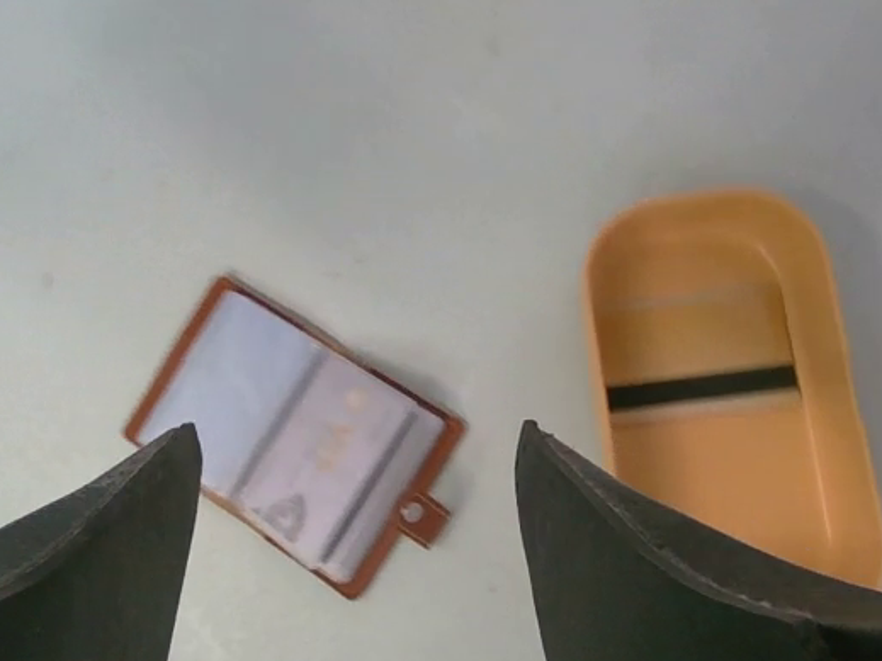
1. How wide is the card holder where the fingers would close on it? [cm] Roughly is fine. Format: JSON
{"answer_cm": 10}
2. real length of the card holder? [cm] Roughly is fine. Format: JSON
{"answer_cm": 17}
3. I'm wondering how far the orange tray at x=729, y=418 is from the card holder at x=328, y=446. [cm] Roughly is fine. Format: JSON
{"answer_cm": 19}
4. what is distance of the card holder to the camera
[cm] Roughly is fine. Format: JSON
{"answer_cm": 36}
